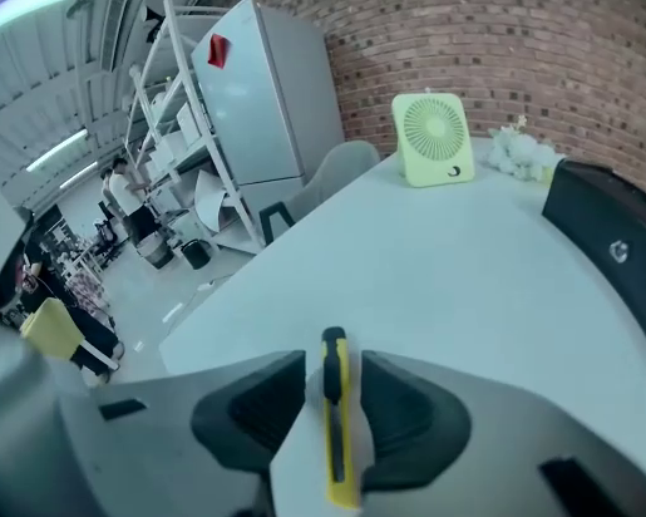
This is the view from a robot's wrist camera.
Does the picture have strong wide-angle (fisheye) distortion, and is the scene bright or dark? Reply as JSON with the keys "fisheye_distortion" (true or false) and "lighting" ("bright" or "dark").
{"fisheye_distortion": true, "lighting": "bright"}
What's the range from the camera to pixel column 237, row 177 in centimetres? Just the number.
104.9
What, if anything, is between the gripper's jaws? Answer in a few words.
A yellow and black utility knife
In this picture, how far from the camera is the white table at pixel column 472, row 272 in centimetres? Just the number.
13.5
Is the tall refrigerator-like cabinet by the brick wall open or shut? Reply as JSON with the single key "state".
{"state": "shut"}
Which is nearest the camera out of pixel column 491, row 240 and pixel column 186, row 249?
pixel column 491, row 240
